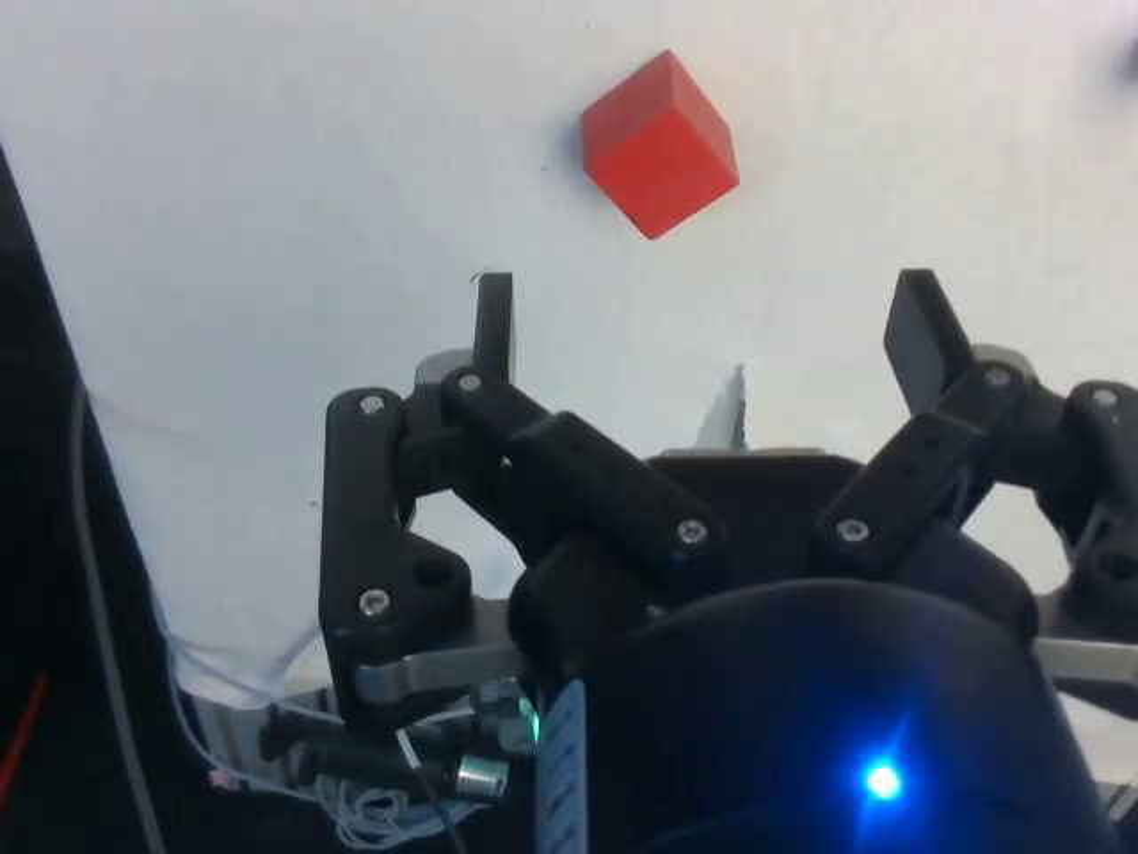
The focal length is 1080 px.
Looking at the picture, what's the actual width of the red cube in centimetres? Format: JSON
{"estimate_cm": 6.5}

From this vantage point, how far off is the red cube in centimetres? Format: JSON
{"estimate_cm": 45.6}

